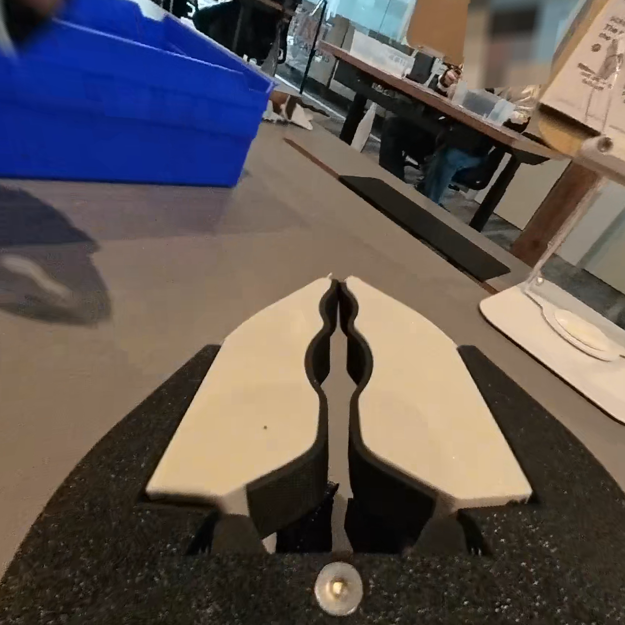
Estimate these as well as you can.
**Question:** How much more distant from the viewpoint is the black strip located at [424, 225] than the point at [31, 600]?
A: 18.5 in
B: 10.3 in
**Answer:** A

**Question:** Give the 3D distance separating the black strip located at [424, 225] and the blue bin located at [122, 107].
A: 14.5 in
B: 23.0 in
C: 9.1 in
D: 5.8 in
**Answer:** A

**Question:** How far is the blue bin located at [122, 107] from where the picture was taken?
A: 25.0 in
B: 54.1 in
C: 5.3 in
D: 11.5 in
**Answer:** D

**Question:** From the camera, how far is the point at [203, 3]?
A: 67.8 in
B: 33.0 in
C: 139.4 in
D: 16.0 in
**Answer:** C

